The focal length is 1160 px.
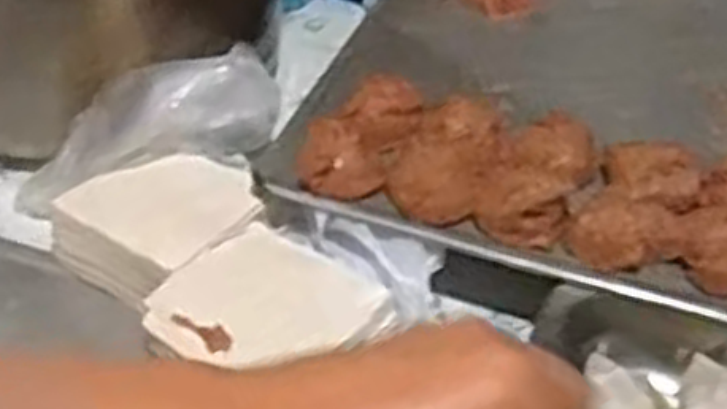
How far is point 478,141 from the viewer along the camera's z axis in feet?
2.06

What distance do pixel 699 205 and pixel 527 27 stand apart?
198mm

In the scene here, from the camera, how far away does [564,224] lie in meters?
0.58

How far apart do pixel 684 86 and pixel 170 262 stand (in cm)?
34.4

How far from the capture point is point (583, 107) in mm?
701

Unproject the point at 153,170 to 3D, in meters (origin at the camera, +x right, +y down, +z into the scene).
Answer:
(-0.115, -0.019, 0.630)

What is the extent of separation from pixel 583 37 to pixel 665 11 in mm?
70

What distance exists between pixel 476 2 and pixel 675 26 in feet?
0.42

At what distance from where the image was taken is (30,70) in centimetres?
65.9

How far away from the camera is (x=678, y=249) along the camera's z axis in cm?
57.5

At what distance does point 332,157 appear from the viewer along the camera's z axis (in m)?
0.60

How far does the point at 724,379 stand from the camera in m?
0.55

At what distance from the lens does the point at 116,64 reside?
2.164ft

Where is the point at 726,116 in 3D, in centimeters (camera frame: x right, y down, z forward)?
(21.4, -5.3, 71.5)

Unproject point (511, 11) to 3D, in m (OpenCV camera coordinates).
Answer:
(0.096, -0.126, 0.763)

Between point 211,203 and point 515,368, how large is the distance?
31.9cm

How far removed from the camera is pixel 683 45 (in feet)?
2.49

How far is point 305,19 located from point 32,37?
23.7cm
